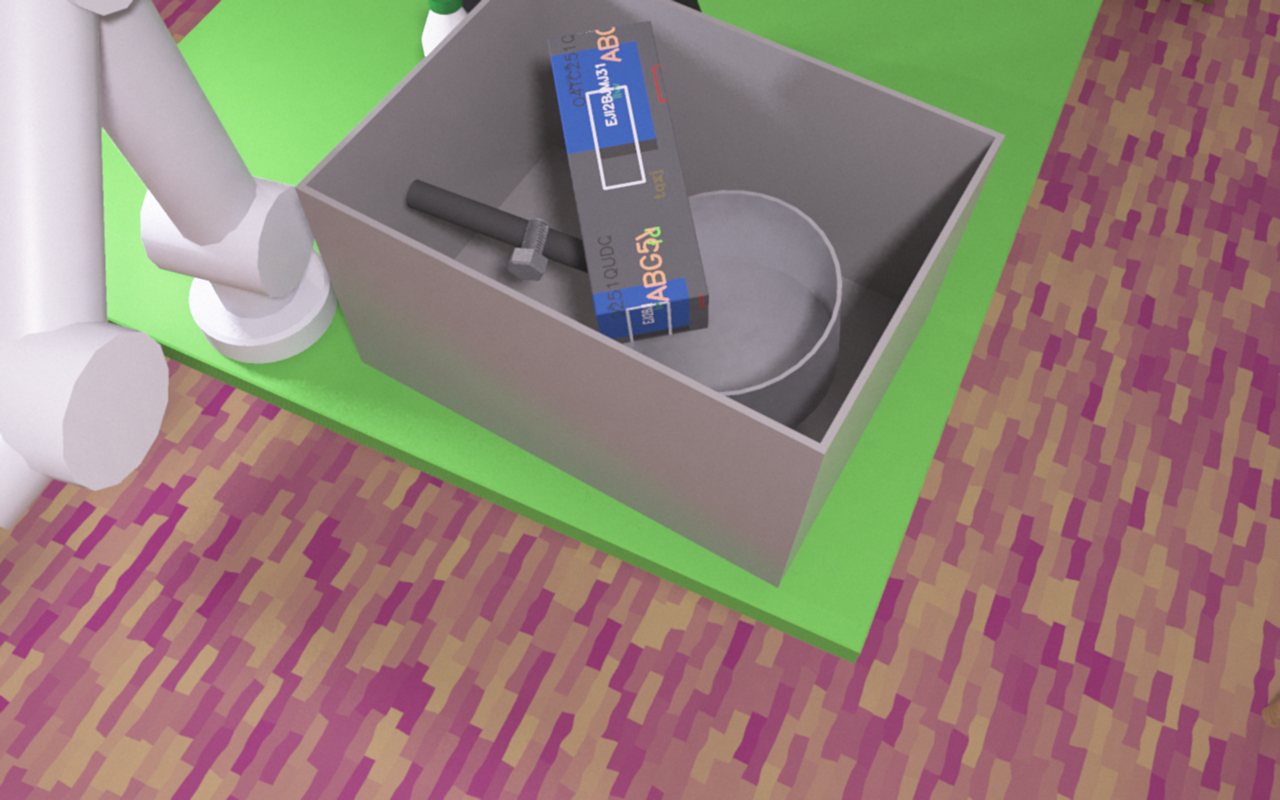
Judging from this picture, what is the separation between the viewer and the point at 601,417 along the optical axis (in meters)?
0.757

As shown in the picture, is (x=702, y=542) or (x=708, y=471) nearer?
(x=708, y=471)

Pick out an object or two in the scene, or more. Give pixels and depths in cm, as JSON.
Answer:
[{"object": "bolt", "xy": [530, 252], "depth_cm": 76.7}]

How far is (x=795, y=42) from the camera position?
1134 millimetres

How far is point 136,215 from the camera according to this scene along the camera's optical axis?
1001 mm

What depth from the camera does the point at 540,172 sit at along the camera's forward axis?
103.2cm

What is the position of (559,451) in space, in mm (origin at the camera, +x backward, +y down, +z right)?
(-844, 40, -63)

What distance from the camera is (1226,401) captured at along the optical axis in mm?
1731

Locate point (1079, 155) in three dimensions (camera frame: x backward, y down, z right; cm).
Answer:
(-200.0, -45.5, 81.7)

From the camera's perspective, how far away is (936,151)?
2.644ft

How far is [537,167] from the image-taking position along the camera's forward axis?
1.035m

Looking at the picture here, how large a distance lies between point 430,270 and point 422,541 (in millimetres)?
932

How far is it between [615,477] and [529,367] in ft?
0.402

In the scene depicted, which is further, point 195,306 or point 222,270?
point 195,306

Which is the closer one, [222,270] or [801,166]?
[222,270]

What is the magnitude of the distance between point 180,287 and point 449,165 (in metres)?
0.277

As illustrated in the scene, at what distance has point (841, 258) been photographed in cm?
95.5

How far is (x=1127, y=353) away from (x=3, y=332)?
1.665 metres
